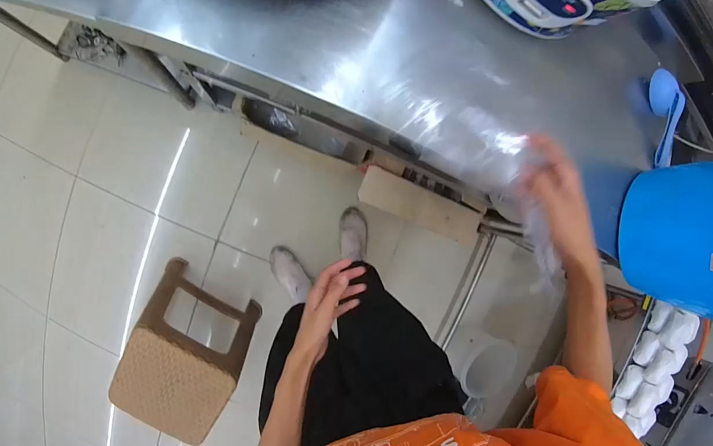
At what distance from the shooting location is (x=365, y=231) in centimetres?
122.8

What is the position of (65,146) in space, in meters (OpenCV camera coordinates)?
(-1.049, -0.264, 0.949)

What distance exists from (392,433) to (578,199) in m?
0.285

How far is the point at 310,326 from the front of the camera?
42.3 centimetres

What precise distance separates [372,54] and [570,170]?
246 millimetres

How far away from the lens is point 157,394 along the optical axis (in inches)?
28.11

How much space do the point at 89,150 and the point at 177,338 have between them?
2.687 feet

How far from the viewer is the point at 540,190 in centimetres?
28.7

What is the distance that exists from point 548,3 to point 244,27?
347mm

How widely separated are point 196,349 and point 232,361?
10.4 centimetres

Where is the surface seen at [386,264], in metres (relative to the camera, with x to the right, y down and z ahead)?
(0.107, 0.150, 1.281)

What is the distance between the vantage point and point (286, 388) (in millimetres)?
391

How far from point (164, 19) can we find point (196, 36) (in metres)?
0.048

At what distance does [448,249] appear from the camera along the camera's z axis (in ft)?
4.043

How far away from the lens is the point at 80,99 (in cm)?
91.0

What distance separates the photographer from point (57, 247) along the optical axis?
99.7 cm

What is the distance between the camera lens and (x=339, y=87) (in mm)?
369

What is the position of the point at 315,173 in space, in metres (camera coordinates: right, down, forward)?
(-0.147, -0.176, 1.268)
